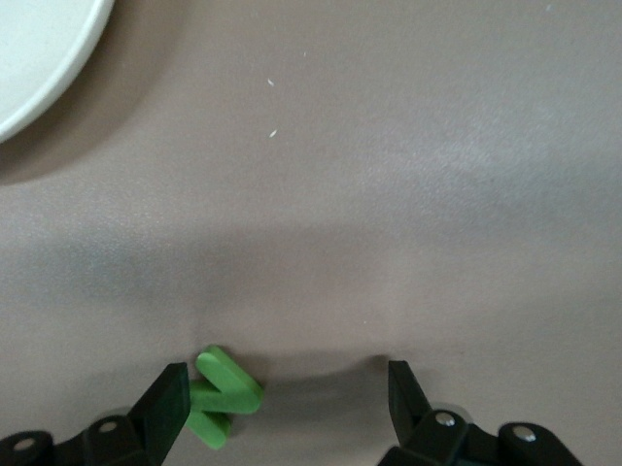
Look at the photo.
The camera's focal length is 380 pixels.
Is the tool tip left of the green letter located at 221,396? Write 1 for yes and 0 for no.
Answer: 0
